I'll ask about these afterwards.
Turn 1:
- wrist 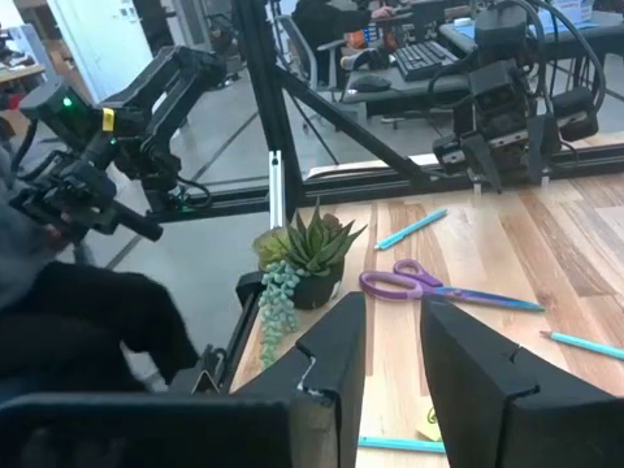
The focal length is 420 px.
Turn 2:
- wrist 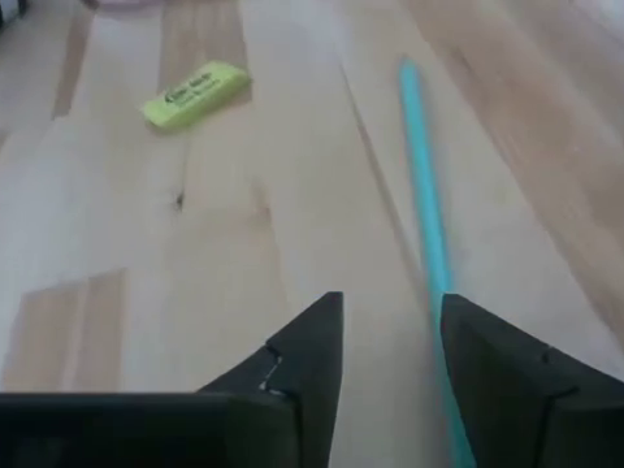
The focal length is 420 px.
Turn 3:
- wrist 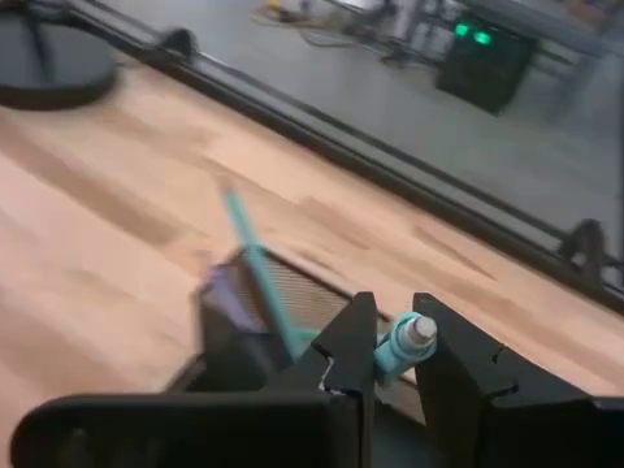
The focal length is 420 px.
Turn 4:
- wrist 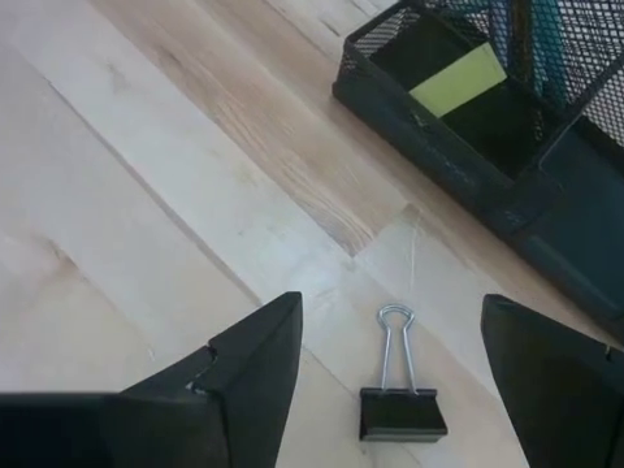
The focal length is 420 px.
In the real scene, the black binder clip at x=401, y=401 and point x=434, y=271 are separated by 6 cm, point to point.
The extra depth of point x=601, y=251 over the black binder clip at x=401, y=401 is 4 cm.
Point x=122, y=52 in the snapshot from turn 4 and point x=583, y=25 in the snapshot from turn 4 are 23 cm apart.
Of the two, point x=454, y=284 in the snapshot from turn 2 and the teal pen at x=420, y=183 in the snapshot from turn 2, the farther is the teal pen at x=420, y=183 in the snapshot from turn 2.
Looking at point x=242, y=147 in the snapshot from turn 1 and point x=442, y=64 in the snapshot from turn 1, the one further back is point x=242, y=147 in the snapshot from turn 1.
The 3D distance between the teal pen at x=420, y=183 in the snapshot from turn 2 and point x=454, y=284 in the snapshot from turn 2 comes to 4 cm.
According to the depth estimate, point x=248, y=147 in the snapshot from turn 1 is 373 cm from the camera.
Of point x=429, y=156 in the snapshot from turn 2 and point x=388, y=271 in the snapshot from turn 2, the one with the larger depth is point x=429, y=156 in the snapshot from turn 2.
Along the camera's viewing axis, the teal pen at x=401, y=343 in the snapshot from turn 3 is 8 cm out.
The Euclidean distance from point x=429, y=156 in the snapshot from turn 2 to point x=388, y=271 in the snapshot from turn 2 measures 5 cm.
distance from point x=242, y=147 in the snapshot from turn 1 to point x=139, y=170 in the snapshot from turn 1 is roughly 310 cm
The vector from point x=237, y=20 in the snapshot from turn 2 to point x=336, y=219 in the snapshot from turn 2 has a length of 16 cm.
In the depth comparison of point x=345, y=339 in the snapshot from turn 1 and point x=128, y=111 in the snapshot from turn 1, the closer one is point x=345, y=339 in the snapshot from turn 1.
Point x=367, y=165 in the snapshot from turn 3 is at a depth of 50 cm.
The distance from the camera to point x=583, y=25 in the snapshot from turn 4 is 18 cm.
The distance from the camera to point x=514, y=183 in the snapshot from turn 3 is 211 cm.
